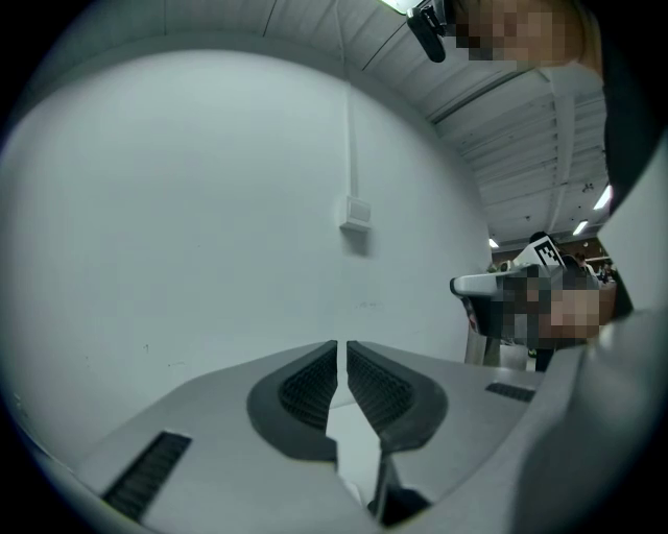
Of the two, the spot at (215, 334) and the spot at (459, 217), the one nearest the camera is the spot at (215, 334).
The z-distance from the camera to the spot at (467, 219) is 99.4 cm.
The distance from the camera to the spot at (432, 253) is 67.1 cm.
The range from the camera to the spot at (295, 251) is 38.3 cm.
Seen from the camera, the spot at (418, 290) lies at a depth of 59.3 cm.
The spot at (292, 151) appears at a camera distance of 39.9 cm.
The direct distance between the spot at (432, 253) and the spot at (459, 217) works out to 55.8 cm.
